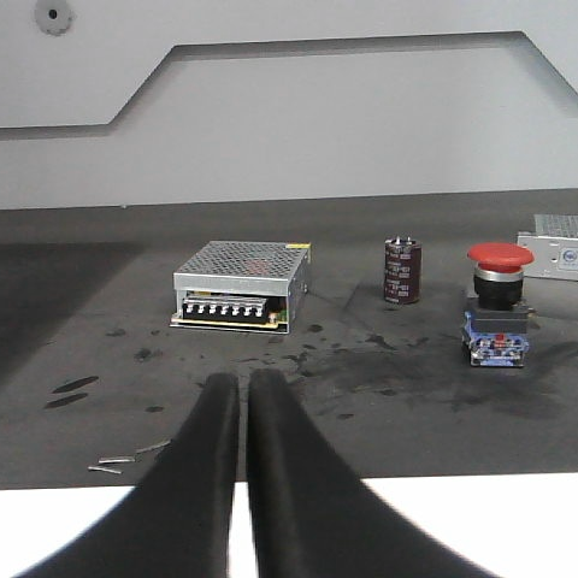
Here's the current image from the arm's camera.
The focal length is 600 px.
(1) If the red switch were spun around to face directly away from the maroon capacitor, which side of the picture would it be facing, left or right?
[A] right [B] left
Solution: A
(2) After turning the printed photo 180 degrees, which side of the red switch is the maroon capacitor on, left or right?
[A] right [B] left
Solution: A
